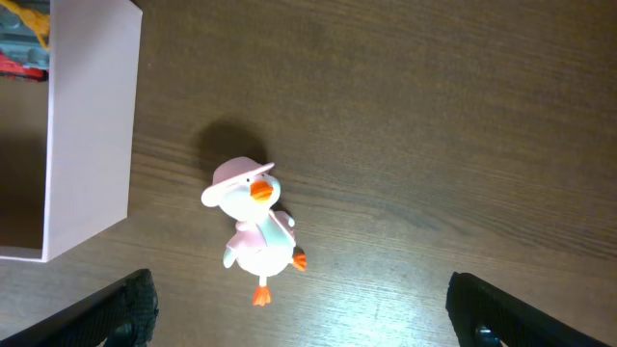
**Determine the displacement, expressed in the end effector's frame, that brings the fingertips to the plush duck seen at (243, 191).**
2.0 inches left; 1.8 inches down; 5.8 inches forward

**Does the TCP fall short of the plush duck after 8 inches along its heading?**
no

